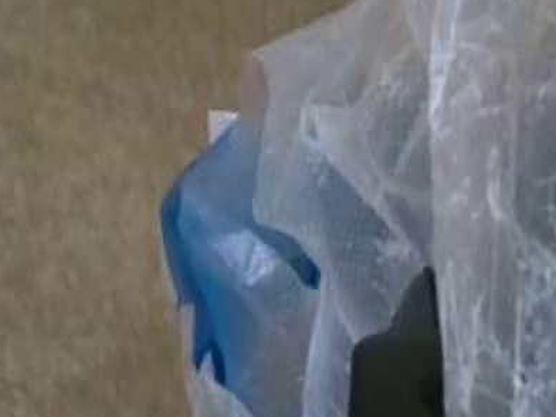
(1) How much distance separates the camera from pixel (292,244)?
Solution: Its depth is about 16.4 cm.
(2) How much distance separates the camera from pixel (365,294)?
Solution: Its depth is about 14.7 cm.
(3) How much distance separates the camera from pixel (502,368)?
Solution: Its depth is about 9.8 cm.
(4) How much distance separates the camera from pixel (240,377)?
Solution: Its depth is about 16.8 cm.
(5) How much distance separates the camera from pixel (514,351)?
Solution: Its depth is about 9.8 cm.
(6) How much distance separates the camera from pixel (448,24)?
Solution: Its depth is about 11.9 cm.
